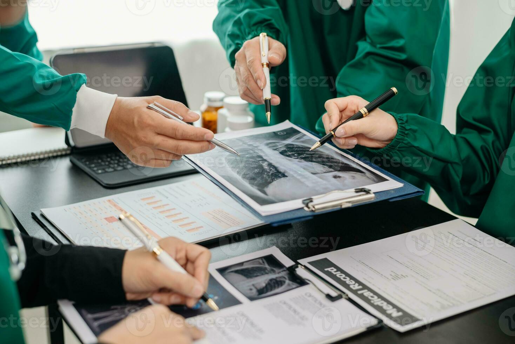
From the printed chart document at column 154, row 213 to the chest x-ray film at column 285, row 169 it is 182 millimeters.
The width of the white and gold pen at column 157, row 250 is 10 millimeters.
The true length of the blue clipboard, not its pixel size, is 269 millimeters.
Physically, the white and gold pen at column 157, row 250 is about 140 millimeters in length.
Checking the printed chart document at column 154, row 213 against the white and gold pen at column 157, row 250, the one with less depth is the white and gold pen.
